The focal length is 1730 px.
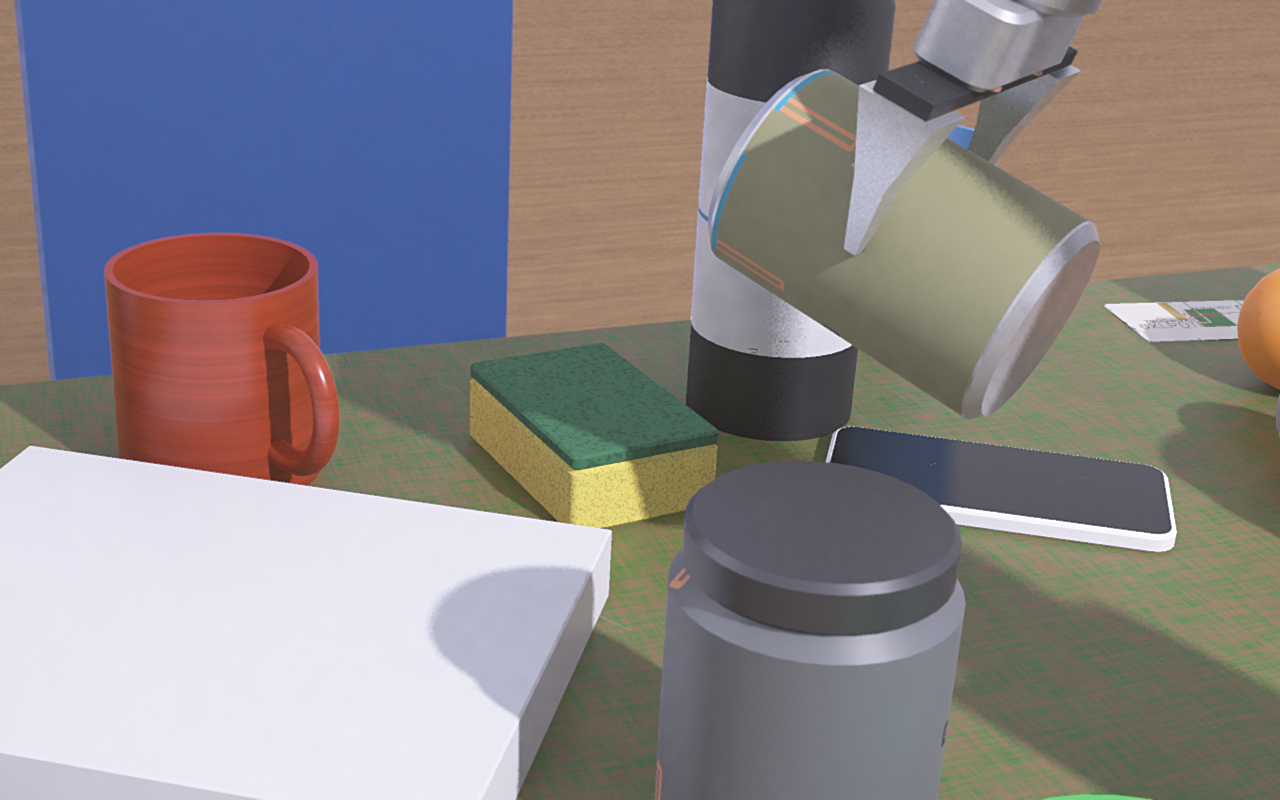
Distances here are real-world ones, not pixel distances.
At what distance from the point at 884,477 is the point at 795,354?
10.60 inches

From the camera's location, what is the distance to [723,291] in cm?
74.6

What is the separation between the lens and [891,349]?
0.552m

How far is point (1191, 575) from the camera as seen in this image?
670 millimetres

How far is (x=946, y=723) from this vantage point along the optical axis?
18.29 inches

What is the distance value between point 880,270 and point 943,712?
14.8cm

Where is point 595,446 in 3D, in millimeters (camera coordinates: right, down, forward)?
(-17, 18, 668)

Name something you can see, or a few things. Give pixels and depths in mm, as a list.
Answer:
- mug [221,357]: 652 mm
- phone [1023,488]: 714 mm

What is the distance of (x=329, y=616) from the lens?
55.8 cm

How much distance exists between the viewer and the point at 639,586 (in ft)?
2.103

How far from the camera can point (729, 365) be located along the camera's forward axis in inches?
29.74

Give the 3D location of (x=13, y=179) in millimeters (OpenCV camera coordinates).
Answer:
(-1111, -391, 3075)

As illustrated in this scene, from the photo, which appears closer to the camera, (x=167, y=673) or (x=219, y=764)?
(x=219, y=764)

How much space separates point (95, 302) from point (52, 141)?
0.193 m

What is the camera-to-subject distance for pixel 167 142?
1.939 m

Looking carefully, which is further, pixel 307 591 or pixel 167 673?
pixel 307 591

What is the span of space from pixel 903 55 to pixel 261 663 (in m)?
4.035

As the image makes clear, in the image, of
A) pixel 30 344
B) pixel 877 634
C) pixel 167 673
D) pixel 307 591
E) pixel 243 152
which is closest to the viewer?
pixel 877 634
